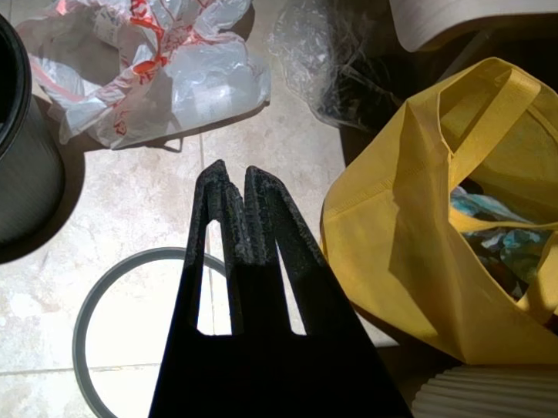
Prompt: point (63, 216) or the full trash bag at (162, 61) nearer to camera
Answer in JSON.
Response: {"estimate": "full trash bag at (162, 61)"}

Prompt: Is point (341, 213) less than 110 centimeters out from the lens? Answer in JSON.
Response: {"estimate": true}

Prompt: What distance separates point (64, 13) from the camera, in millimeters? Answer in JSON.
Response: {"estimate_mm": 550}

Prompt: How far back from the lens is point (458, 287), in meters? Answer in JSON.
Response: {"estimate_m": 0.491}

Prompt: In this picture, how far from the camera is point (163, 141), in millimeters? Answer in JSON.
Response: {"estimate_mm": 736}

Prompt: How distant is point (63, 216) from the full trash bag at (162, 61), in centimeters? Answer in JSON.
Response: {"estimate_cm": 28.3}

